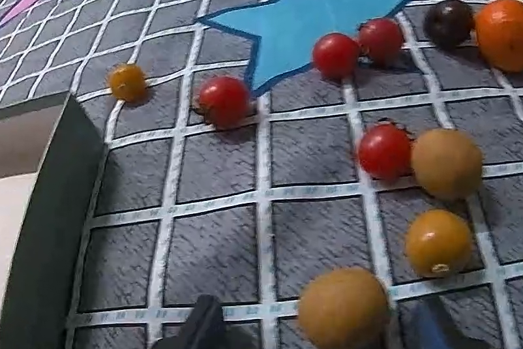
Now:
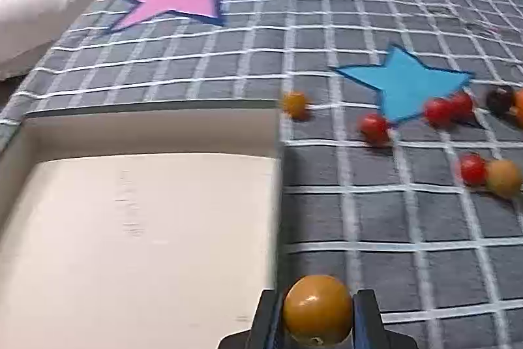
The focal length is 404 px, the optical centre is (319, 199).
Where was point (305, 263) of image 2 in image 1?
[93, 346]
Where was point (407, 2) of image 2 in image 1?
out of view
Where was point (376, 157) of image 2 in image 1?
[226, 147]
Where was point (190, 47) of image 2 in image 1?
[54, 31]
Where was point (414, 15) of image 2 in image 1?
out of view
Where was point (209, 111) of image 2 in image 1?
[8, 121]
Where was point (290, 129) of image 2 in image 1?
[113, 122]
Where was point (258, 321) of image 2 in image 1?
on the gripper
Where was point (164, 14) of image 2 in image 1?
out of view
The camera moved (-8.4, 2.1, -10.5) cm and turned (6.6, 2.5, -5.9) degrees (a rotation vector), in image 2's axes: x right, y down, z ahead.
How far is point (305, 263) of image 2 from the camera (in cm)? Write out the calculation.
Match in image 1: (93, 346)
Lens distortion: too large to triangulate
Estimated depth ≈ 21.6 cm
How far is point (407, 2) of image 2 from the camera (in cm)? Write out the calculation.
Match in image 1: out of view, so can't triangulate
Estimated depth ≈ 44.0 cm
